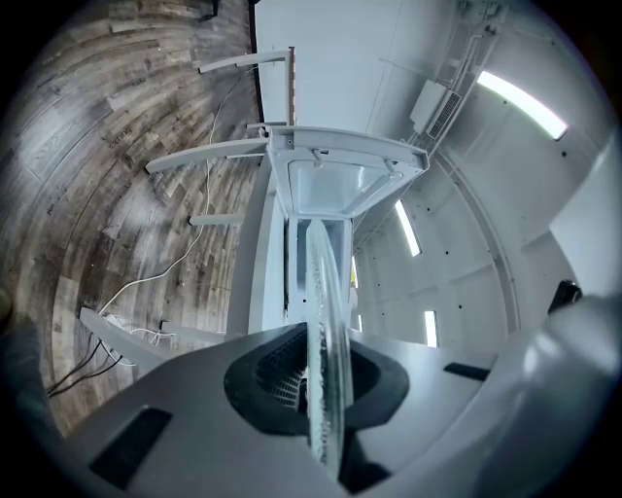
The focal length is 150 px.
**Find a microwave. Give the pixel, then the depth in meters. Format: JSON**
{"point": [334, 185], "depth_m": 0.28}

